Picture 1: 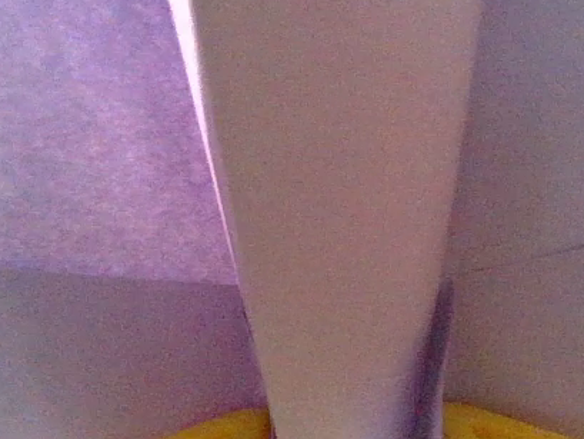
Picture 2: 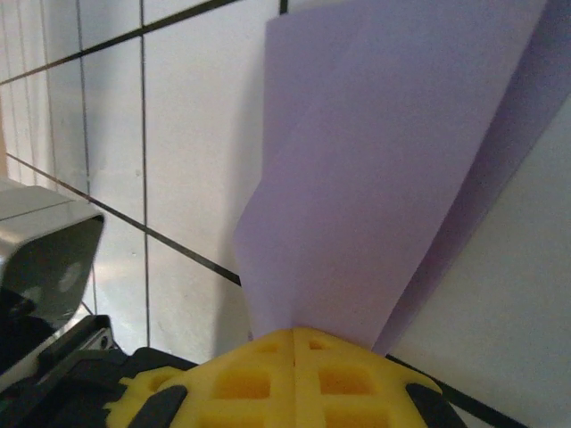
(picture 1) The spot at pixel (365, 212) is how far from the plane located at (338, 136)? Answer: 1.2 cm.
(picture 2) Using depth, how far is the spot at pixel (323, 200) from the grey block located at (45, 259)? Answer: 7.6 cm.
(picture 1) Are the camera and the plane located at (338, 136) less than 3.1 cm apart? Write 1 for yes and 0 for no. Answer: 0
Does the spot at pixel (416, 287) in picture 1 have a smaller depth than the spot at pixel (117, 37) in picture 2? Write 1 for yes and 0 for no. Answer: 1
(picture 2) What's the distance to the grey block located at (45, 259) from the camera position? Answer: 9.4 cm.
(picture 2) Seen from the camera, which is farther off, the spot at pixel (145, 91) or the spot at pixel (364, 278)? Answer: The spot at pixel (145, 91).
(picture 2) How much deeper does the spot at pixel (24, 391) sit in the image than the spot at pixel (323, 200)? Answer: 3.0 cm.
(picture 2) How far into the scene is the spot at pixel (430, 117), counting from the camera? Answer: 7.1 cm.
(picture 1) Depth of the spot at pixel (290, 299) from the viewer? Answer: 8.5 cm.
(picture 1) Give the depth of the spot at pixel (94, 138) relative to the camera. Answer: 9.2 cm.
